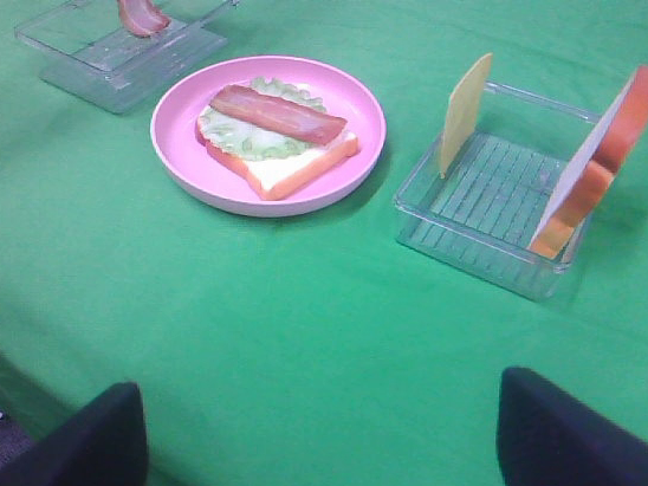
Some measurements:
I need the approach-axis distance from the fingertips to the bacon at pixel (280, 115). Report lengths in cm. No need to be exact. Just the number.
43

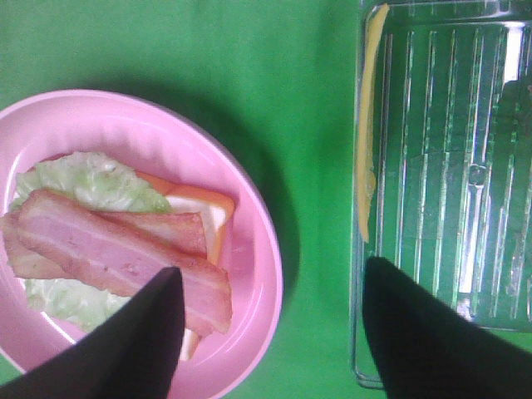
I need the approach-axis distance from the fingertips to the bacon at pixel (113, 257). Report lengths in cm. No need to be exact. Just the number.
12

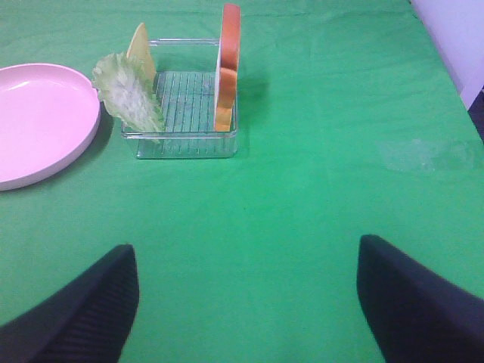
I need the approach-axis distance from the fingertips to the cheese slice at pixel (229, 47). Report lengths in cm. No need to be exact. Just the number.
32

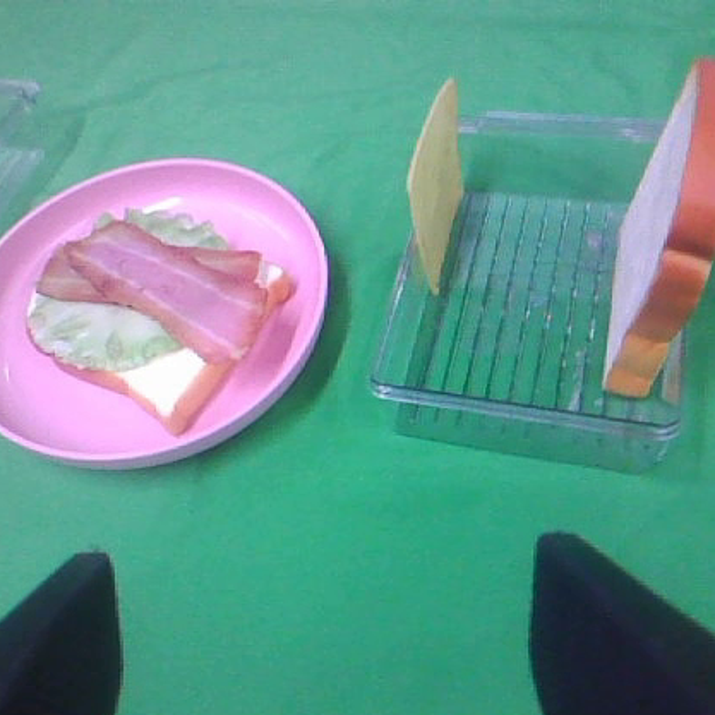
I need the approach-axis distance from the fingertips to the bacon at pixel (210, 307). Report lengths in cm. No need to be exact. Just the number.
33

